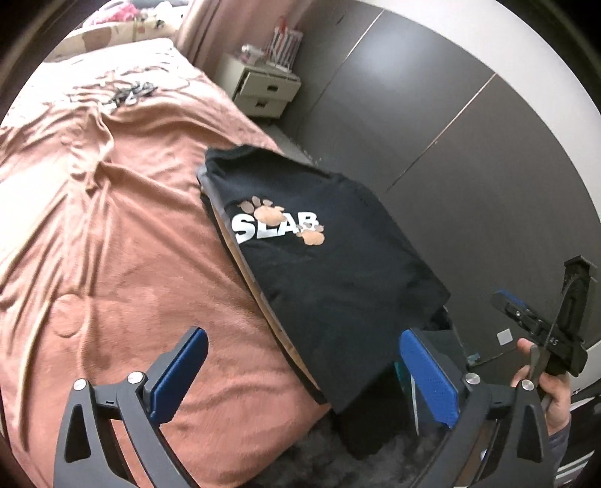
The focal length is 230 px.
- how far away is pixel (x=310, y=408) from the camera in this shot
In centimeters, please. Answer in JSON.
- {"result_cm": 23.5}
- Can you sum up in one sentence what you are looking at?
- A black piece of clothing with a printed design lies over the edge of a bed covered in a pinkish-orange sheet, with gripper fingers in the foreground.
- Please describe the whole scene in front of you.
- You are looking down at a bed with a wrinkled pinkish-orange sheet, and a black garment printed with white letters and tan paw prints is spread along its edge. Beyond the bed are a small pale cabinet with drawers and a dark panelled surface. Gripper fingers with blue pads are in the foreground, and a hand holds a black device at the right.
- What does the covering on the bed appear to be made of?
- Soft woven fabric
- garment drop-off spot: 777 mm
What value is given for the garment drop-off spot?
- The garment drop-off spot is given as 777 mm.
